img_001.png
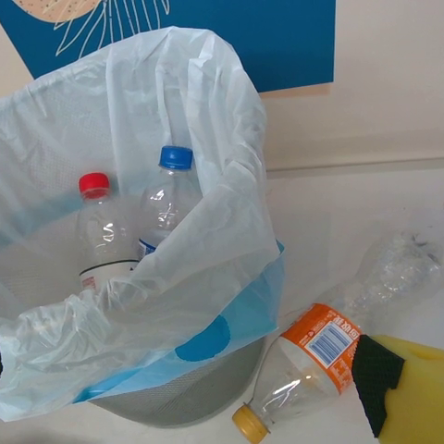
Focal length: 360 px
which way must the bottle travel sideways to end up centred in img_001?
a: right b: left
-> a
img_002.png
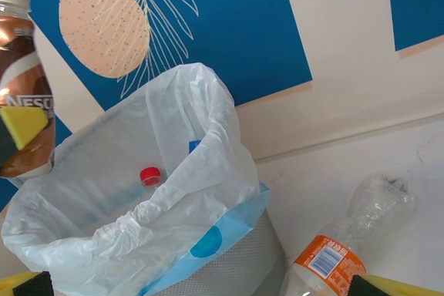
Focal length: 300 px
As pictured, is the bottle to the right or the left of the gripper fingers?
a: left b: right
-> a
